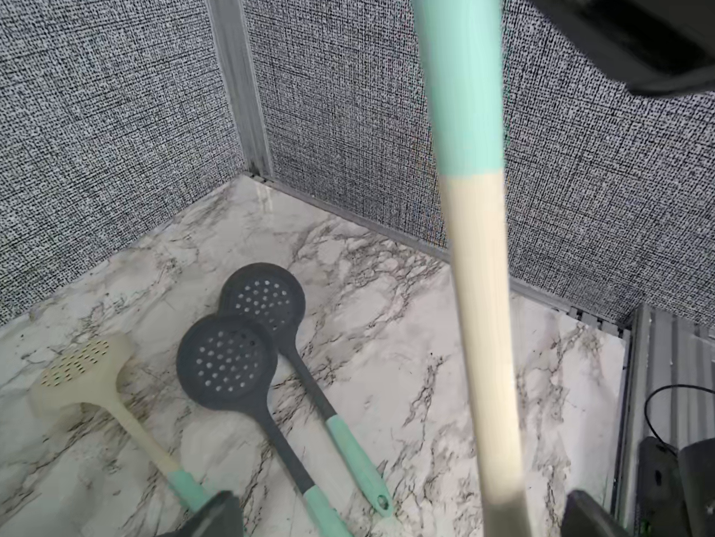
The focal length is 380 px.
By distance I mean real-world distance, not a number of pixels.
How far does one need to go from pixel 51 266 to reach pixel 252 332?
12.40 inches

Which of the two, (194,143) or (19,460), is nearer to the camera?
(19,460)

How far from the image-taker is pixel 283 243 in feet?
1.965

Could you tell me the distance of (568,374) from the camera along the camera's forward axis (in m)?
0.439

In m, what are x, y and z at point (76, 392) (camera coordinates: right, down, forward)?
(-0.272, 0.116, 0.391)

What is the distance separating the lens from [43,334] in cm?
48.5

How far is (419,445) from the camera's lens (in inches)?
15.06

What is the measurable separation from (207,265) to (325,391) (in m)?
0.261

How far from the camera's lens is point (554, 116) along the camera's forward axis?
456 mm

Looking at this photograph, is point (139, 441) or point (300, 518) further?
point (139, 441)

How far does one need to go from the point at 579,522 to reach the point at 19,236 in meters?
0.643

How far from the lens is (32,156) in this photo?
50.5 centimetres

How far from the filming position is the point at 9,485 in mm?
369

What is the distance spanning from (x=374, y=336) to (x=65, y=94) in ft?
1.546

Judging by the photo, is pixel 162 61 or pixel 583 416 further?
pixel 162 61

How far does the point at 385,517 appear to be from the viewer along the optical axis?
1.106 ft

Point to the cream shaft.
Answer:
(478,300)

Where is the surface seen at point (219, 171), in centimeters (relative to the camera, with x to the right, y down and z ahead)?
(-24.8, -16.2, 73.1)
